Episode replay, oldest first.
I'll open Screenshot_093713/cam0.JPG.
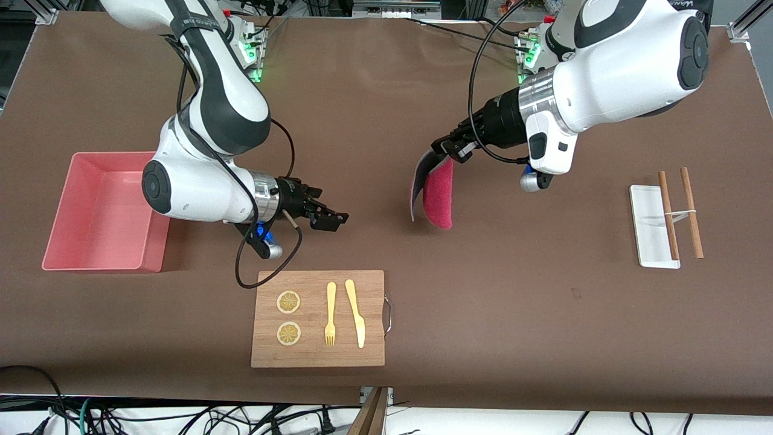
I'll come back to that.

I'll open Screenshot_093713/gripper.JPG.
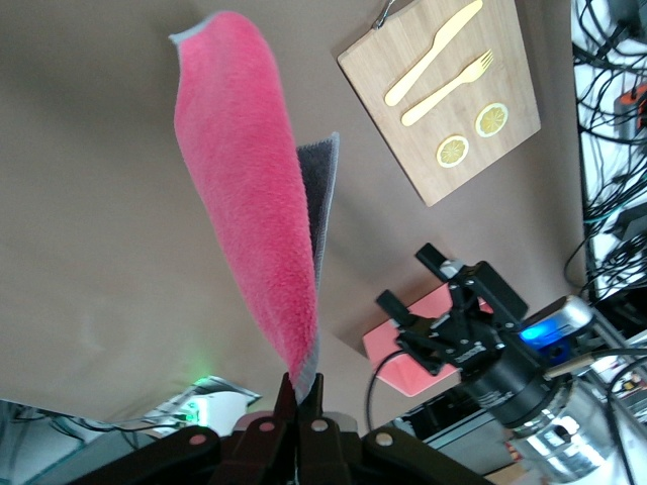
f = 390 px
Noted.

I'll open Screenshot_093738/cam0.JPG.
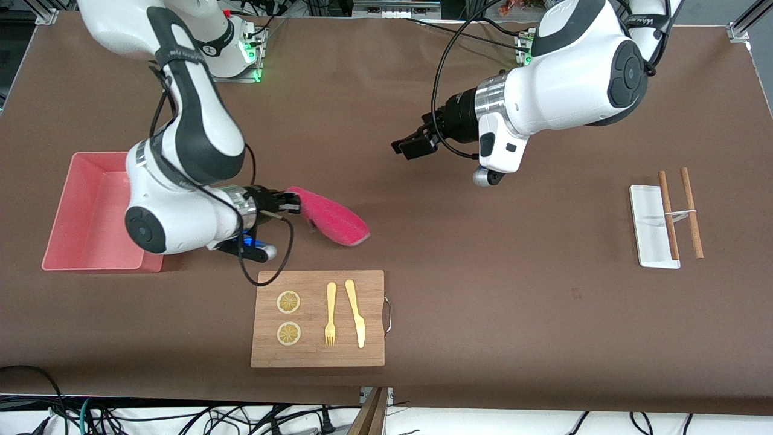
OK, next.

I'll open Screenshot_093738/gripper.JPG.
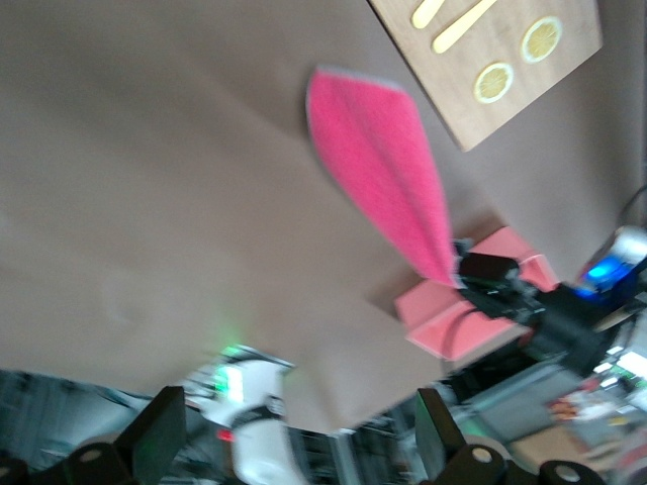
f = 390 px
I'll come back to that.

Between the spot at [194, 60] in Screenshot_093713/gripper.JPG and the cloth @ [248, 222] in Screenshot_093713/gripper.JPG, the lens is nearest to the cloth @ [248, 222] in Screenshot_093713/gripper.JPG.
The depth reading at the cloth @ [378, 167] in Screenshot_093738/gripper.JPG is fifty-five centimetres.
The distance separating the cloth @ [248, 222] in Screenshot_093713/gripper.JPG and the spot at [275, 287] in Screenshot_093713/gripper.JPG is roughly three centimetres.
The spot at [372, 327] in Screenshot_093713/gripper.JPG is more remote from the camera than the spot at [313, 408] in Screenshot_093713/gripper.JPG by eighty-six centimetres.
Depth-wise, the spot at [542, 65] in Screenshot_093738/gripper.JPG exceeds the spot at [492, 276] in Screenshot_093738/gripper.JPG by eleven centimetres.
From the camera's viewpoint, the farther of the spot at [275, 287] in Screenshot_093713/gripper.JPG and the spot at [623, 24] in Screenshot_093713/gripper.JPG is the spot at [623, 24] in Screenshot_093713/gripper.JPG.
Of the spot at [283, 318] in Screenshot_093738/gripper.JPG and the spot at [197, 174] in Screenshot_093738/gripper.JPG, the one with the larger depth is the spot at [283, 318] in Screenshot_093738/gripper.JPG.
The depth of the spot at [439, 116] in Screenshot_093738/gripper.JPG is sixty-one centimetres.
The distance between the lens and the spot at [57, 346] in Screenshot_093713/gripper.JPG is seventy-one centimetres.
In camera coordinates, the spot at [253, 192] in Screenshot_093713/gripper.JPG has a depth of sixteen centimetres.
